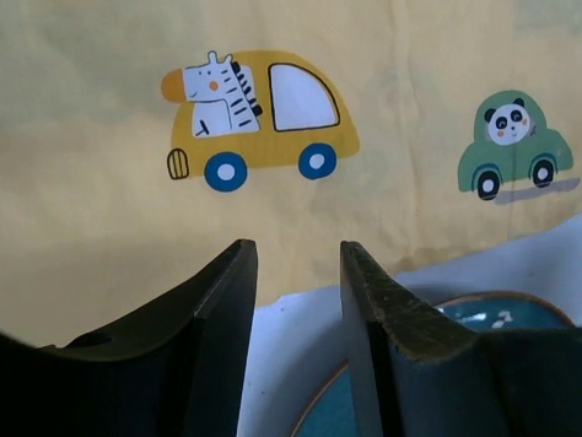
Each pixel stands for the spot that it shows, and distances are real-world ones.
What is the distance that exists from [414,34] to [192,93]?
0.11 m

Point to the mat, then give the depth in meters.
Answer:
[287, 43], 0.205 meters

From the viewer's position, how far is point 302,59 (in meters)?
0.21

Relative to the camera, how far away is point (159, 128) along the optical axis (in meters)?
0.20

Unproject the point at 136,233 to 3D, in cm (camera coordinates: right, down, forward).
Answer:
(-6.4, 0.6, 20.5)

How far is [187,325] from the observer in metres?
0.08

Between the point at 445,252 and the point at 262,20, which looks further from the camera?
the point at 445,252

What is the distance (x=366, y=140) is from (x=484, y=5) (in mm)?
96

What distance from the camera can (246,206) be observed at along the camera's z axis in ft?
0.72

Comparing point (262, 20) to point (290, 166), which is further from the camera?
point (290, 166)

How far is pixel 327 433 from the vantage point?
27.0cm

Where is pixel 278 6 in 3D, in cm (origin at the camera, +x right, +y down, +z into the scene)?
(-0.5, -8.9, 19.9)

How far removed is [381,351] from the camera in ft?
0.23

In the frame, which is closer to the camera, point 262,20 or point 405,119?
point 262,20

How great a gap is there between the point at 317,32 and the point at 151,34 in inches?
2.80

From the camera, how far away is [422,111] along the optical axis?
244 millimetres

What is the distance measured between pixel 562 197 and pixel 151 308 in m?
0.30

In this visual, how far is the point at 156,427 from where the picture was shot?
63mm
